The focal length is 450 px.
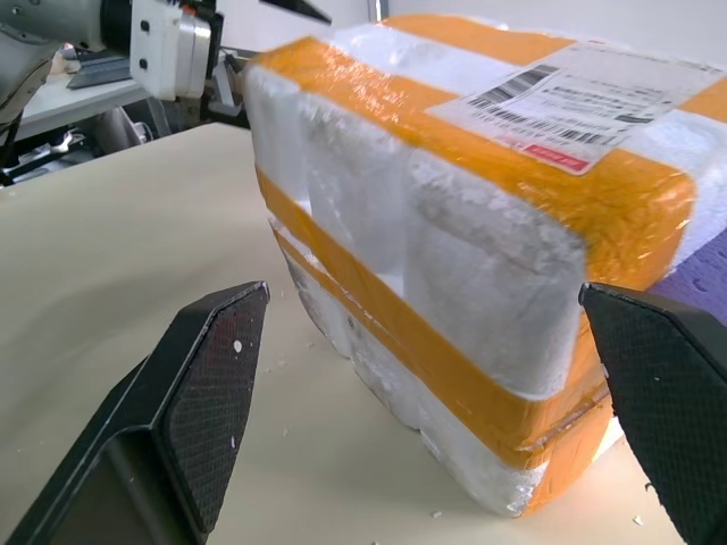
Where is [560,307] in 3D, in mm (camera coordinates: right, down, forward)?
(49, 9, 111)

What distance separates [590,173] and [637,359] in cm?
5.2

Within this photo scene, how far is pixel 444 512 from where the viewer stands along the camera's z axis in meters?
0.24

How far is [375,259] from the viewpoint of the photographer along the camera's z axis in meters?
0.19

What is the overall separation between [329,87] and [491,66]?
6.5 cm

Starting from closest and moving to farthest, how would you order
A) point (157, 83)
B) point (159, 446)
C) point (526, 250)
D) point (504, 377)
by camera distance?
1. point (159, 446)
2. point (526, 250)
3. point (504, 377)
4. point (157, 83)

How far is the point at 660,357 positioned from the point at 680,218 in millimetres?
54

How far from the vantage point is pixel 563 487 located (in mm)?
232

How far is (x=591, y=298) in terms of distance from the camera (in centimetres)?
9.5

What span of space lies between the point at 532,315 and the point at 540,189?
0.03 metres

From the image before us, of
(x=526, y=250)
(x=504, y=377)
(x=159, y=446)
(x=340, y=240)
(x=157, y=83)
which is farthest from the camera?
(x=157, y=83)

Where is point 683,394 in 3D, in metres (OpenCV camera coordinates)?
(0.049, 0.019, 0.068)

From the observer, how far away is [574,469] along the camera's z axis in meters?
0.22

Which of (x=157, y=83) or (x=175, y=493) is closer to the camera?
(x=175, y=493)

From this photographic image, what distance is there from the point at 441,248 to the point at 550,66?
0.302 ft

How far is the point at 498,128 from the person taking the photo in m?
0.14

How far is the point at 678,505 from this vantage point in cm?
7.0

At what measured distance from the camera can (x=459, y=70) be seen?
0.584 ft

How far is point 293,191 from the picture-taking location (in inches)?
9.18

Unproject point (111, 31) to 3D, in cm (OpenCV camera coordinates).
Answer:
(-15.7, -15.1, 28.1)

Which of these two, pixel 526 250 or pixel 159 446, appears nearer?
pixel 159 446

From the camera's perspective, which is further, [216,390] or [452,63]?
[452,63]

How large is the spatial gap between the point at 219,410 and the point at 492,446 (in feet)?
0.46
